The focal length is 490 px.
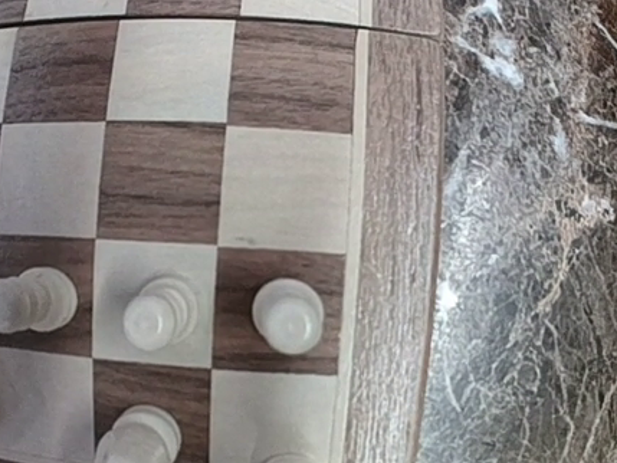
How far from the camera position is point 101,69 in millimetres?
115

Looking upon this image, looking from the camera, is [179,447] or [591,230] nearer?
[179,447]

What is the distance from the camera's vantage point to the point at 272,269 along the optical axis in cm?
11.6

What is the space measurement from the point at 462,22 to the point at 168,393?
14.4 cm

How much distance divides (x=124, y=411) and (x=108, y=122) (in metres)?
0.073

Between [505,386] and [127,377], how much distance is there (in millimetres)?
115

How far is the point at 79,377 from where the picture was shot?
0.365 ft

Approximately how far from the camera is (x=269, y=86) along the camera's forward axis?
118mm

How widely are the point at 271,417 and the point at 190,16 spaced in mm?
103

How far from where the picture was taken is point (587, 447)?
14.8 centimetres

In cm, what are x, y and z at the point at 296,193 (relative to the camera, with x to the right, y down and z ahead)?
(-0.3, -0.9, 11.7)

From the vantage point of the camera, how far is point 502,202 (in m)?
0.149

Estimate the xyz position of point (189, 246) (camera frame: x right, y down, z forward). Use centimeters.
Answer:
(-2.8, 0.3, 11.5)

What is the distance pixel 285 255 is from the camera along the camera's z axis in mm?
117

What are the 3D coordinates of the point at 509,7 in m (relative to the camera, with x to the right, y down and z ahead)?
(0.071, -0.079, 0.153)

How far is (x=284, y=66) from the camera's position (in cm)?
11.8

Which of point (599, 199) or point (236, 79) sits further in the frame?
point (599, 199)

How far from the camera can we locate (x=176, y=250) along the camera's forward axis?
0.114 m

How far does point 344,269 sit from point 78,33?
9.3 centimetres

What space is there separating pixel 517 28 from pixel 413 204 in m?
0.086

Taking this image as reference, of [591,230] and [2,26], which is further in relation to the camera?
[591,230]
